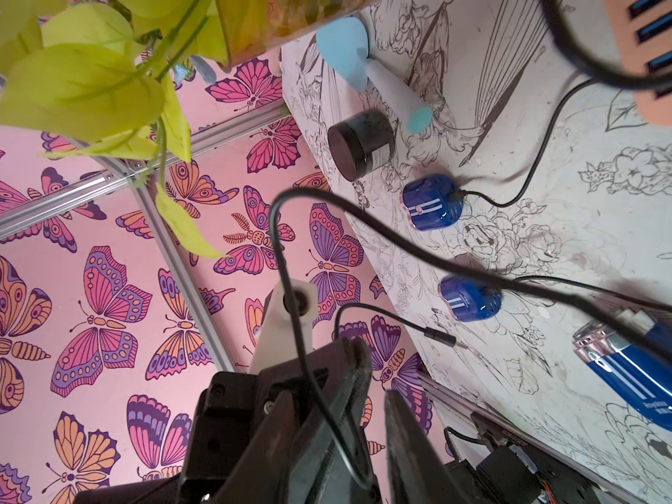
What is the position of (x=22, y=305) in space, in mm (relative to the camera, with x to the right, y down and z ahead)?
(-680, 109, 620)

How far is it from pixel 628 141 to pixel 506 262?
139 mm

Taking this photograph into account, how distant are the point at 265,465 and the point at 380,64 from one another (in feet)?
1.093

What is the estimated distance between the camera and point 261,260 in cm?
71.1

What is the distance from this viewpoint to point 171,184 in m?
0.699

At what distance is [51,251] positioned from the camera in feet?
2.099

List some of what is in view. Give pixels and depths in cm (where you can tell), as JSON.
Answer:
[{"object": "pale blue fan", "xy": [378, 79], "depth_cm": 28.9}, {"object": "plug", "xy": [443, 338]}, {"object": "black jar", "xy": [360, 143], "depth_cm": 33.3}]

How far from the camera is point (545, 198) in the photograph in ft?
0.690

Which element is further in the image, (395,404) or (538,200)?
(538,200)

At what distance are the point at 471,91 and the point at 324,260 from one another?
0.548 m

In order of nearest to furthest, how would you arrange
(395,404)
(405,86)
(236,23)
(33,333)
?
(395,404), (236,23), (405,86), (33,333)

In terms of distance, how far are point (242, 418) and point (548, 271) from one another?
0.832 feet

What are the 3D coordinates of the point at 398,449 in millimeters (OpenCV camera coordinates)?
(17, 50, 77)

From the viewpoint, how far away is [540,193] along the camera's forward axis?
0.695ft

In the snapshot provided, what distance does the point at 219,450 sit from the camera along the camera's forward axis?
0.150 m

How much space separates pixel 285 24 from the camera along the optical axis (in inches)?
6.80

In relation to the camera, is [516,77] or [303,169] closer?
[516,77]

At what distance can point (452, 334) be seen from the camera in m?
0.452
